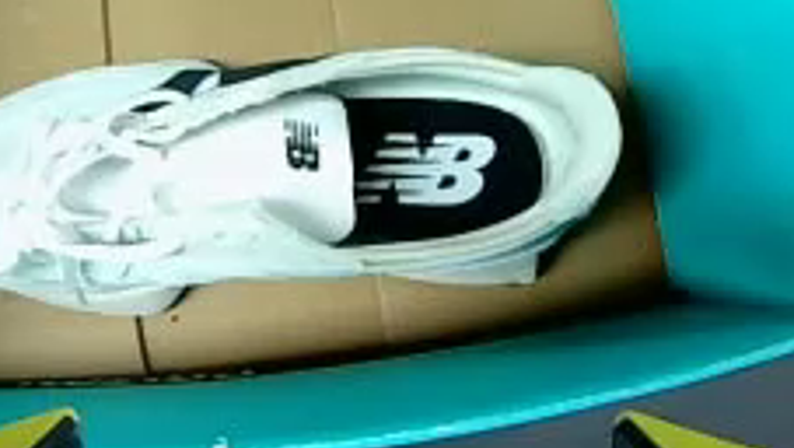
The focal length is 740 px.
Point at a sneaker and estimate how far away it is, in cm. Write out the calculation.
Position in the image: (106, 187)
Endpoints: (260, 68), (278, 277)
Span in the image = √((278 − 260)² + (277 − 68)²) = 210 px
Actual span ≈ 7.3 cm
Depth = focal length × actual span ÷ span in the image = 740 × 7.3 ÷ 210 = 25.7 cm
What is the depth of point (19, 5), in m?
0.351
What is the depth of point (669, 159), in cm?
31.2
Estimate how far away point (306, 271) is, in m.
0.254
